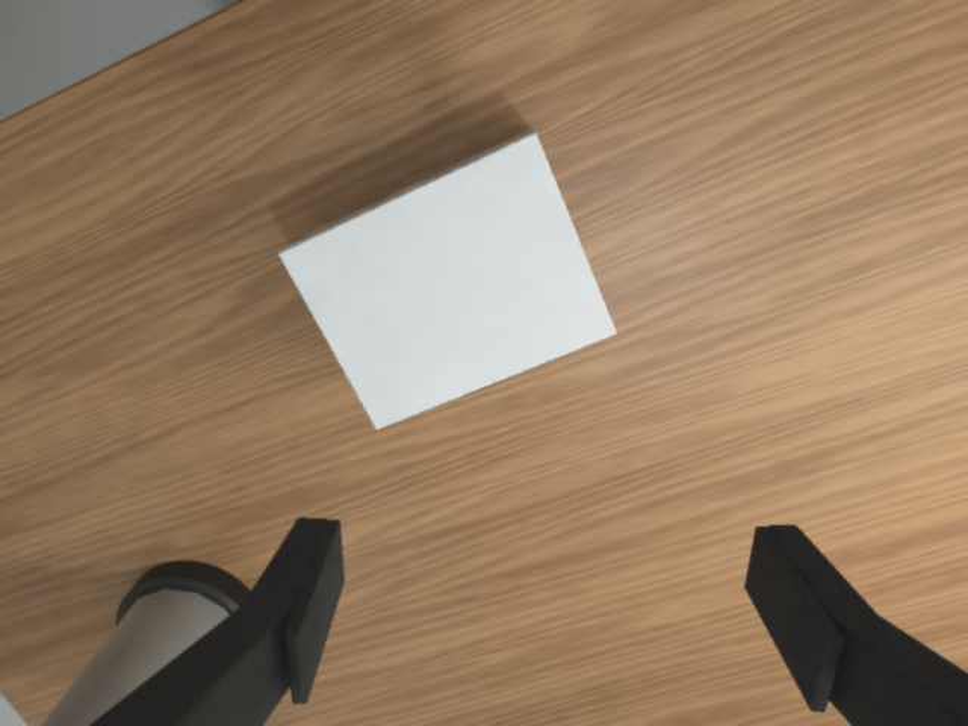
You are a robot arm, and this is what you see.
<question>In this picture, how far from the camera is the box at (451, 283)? Report lengths in cm.</question>
<answer>about 29.2 centimetres</answer>
<question>what in-plane offset gets the end effector aligned with the spot at (940, 114) in the wrist cam view
Report lengths in cm.</question>
<answer>right by 20.5 centimetres and up by 6.4 centimetres</answer>
<question>Distance, please: fingertips to the spot at (784, 486). Report lengths in cm.</question>
<answer>about 33.2 centimetres</answer>
<question>How far must the end effector move forward until its tips are level with the spot at (940, 114)? Report lengths in cm.</question>
<answer>about 25.1 centimetres</answer>
<question>The box - right of the hand or not? Write 1 for yes and 0 for no.</question>
<answer>0</answer>
<question>In the direction the gripper is pointing, how far off is the spot at (914, 443)? Report lengths in cm.</question>
<answer>about 25.0 centimetres</answer>
<question>Checking alignment with the spot at (914, 443): does the arm go left or right?</question>
<answer>right</answer>
